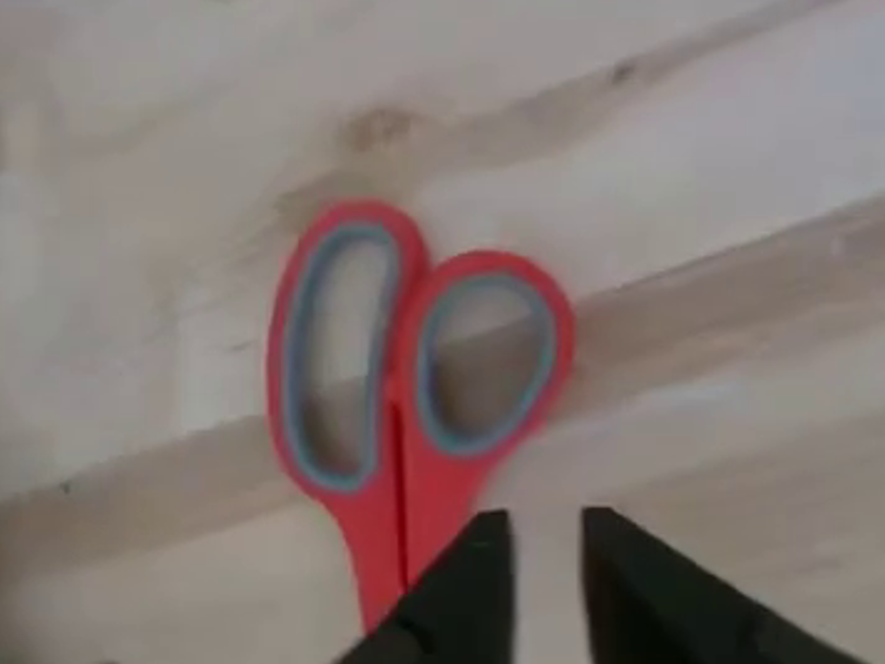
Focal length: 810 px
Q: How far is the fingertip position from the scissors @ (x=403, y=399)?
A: about 9.2 cm
